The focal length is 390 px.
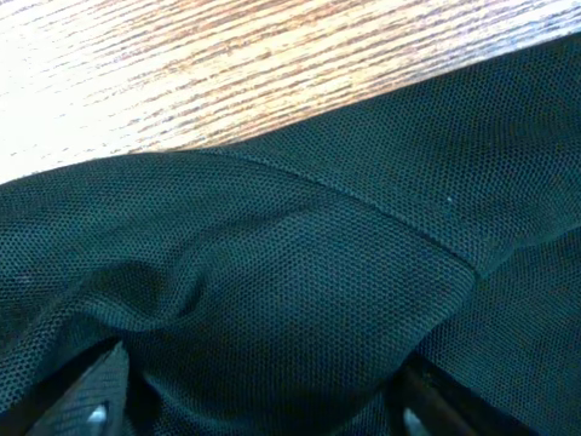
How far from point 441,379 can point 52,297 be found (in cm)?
8.0

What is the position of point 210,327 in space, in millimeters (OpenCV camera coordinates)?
(-18, 24, 85)

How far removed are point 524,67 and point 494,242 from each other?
0.041 meters

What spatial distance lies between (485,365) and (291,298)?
0.053 m

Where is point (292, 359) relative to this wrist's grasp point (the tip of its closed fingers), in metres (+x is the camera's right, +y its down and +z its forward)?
(0.009, -0.004, -0.011)

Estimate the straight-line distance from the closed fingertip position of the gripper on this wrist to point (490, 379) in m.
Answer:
0.058

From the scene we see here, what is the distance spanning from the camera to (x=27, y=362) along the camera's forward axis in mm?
74

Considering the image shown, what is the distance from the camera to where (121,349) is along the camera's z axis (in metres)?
0.087

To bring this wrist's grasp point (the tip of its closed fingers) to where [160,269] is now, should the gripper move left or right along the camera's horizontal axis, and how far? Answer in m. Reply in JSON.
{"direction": "left", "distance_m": 0.020}

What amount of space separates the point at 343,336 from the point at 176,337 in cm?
3.7

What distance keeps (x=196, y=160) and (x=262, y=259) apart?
26mm

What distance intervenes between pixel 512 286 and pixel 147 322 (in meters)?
0.086

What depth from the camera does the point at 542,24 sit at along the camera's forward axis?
10.4 centimetres

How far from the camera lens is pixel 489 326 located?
9.8cm

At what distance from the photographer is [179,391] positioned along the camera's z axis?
86mm

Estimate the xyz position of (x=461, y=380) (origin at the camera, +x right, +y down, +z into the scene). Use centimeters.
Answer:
(4.1, 3.9, 9.8)

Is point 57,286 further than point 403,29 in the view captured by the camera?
No

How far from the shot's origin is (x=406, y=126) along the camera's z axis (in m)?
0.090

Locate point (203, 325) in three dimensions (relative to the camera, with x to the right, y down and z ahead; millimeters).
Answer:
(-19, 24, 85)

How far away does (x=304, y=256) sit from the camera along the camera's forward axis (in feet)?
0.273

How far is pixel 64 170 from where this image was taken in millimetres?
88

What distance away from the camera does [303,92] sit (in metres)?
0.102

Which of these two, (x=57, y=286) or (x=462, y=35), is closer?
(x=57, y=286)
